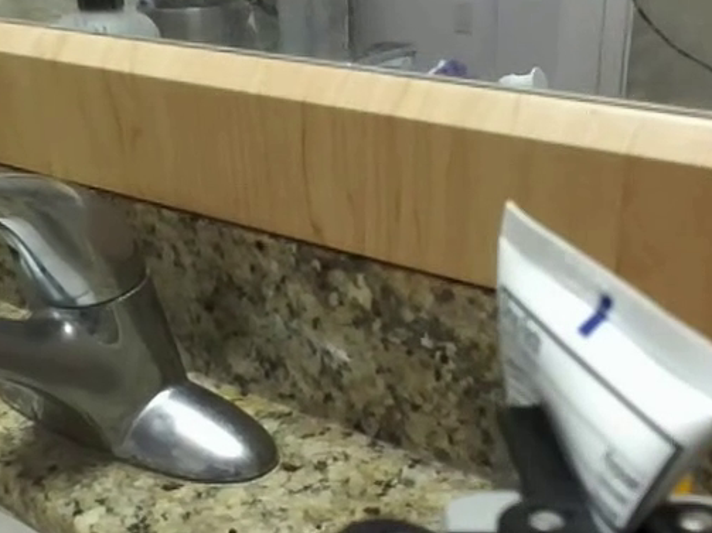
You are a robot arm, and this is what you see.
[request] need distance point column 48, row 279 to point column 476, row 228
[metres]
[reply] 0.164 m.
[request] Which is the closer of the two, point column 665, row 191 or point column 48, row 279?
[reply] Point column 665, row 191.
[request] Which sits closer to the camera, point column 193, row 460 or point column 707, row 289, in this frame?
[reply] Point column 707, row 289.
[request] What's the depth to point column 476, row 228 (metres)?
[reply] 0.363 m.
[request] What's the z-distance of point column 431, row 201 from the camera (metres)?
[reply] 0.371 m.
